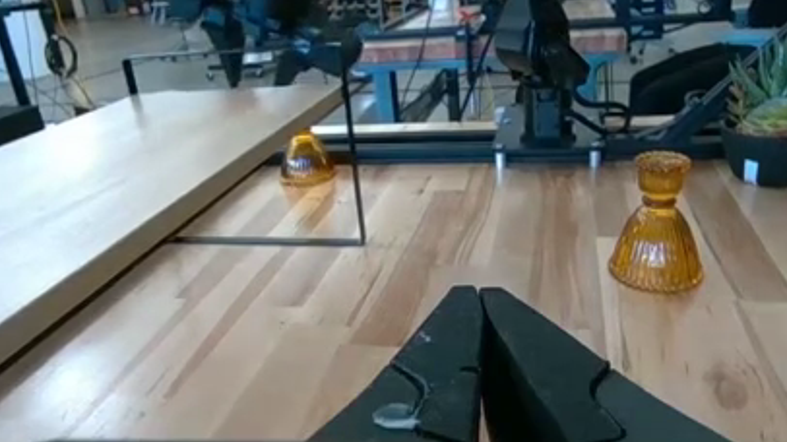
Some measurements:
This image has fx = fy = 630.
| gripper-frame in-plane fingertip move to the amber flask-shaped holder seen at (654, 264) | Right by 16 cm; down by 13 cm. |
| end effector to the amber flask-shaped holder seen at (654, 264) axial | 32 cm. |
